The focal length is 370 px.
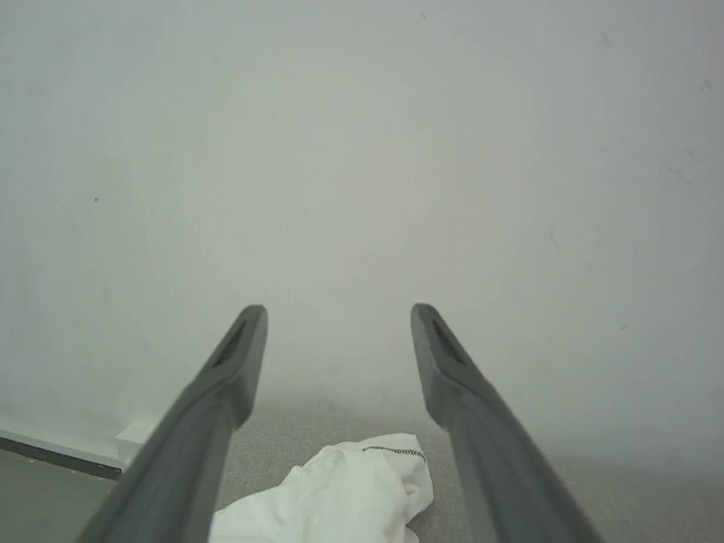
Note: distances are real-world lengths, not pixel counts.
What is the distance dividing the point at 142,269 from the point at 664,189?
0.72m

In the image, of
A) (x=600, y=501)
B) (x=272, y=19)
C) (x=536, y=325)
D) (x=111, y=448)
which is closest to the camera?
(x=600, y=501)

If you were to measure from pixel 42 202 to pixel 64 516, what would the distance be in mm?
605

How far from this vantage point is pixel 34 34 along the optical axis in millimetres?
484

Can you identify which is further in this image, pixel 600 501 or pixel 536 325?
pixel 536 325

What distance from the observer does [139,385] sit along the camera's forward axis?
659 millimetres

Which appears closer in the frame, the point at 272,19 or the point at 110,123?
the point at 272,19

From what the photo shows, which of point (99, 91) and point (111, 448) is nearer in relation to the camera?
point (99, 91)

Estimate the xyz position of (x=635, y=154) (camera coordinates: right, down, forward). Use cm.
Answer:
(31.1, -13.4, 42.2)

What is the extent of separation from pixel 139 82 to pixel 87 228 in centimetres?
24.6

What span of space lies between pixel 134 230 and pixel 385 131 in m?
0.41

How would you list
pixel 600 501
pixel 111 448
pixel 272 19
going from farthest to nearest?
pixel 111 448 → pixel 272 19 → pixel 600 501

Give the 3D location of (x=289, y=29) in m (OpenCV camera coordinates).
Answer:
(-0.089, -0.293, 0.436)

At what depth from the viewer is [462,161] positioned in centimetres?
45.4

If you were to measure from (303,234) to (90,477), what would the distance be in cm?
75.8

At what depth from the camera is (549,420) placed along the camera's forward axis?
548 millimetres

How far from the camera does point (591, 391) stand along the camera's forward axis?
524 millimetres

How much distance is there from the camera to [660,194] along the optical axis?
1.414 ft

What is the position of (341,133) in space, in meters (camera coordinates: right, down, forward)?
(-0.028, -0.173, 0.466)

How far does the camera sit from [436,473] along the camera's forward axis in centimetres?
38.9

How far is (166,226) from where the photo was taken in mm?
547

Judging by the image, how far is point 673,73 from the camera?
390 mm

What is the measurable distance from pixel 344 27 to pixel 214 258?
357 millimetres
